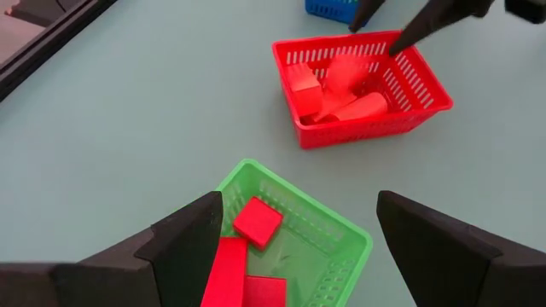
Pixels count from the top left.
The width across the bright red bar block near (258,220) works out to 0.03 meters.
Between the salmon-pink rounded block near (370,106) and the green basket near (316,255), the object deeper in the scene is the salmon-pink rounded block.
Taking depth into account, the green basket near (316,255) and the bright red bar block near (258,220) are 0.06 meters apart.
